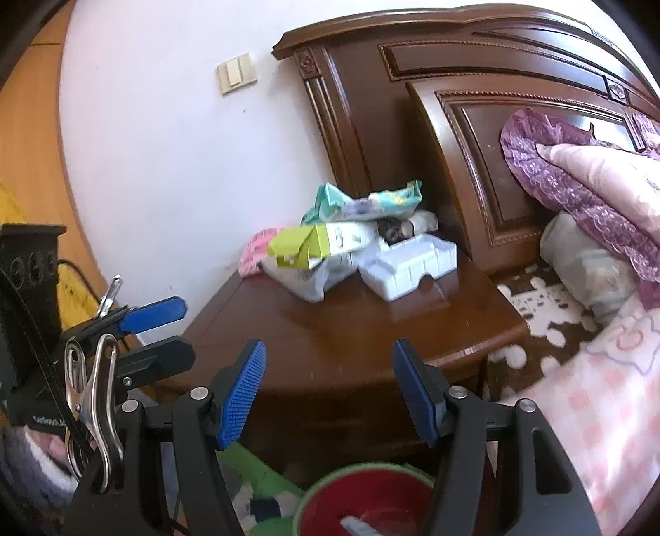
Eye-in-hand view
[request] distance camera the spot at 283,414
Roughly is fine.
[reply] Roughly 0.29 m
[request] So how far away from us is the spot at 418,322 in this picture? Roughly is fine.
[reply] Roughly 0.24 m
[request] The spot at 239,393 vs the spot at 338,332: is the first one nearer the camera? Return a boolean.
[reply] True
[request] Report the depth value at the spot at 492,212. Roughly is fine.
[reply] Roughly 0.32 m
